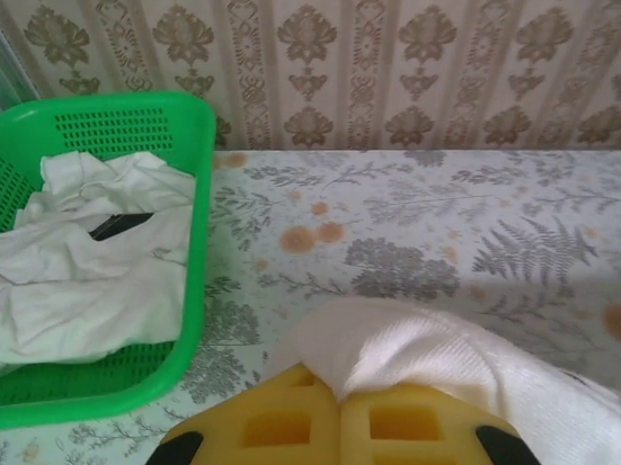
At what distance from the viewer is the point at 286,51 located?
51.7cm

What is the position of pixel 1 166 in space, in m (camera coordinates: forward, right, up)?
(0.510, -0.351, 0.076)

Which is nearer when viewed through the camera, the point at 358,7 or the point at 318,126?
the point at 358,7

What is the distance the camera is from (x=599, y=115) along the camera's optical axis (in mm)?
593

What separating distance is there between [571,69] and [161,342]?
58.2 cm

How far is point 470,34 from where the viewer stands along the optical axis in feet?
1.637

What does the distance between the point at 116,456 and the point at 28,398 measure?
104mm

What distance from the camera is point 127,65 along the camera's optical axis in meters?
0.531

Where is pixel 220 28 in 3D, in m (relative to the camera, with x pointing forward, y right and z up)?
(0.495, -0.102, 0.232)

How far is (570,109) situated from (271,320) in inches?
19.54

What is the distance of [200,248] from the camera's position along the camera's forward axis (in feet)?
1.312

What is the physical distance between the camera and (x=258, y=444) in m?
0.073

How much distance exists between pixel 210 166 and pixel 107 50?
0.202m

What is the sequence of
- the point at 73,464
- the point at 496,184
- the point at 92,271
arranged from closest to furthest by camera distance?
the point at 73,464 → the point at 92,271 → the point at 496,184

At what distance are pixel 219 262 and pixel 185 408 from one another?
158 millimetres

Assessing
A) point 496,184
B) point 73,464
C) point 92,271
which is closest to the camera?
point 73,464

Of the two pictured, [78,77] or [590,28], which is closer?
[590,28]

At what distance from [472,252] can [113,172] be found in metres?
0.453

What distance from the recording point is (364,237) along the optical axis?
52.4 centimetres

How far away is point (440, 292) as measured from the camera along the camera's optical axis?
1.570 ft

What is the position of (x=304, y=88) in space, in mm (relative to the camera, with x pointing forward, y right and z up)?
(558, -7, 185)

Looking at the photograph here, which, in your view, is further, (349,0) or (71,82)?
(71,82)

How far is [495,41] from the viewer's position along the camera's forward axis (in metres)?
0.505
